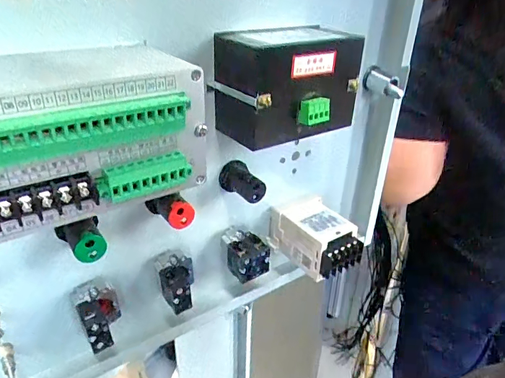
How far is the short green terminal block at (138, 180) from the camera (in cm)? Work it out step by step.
Endpoints: (97, 189), (191, 165)
True size ≈ 4.9 cm
Size in the image = √((191 − 97)² + (189 − 165)²) = 97 px
Focal length ≈ 410 px
Depth = focal length × true size / size in the image = 410 × 4.9 / 97 = 20.7 cm
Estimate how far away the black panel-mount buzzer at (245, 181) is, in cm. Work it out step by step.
Endpoints: (221, 168), (263, 196)
True size ≈ 4.2 cm
Size in the image = √((263 − 221)² + (196 − 168)²) = 50 px
Depth = focal length × true size / size in the image = 410 × 4.2 / 50 = 34.4 cm
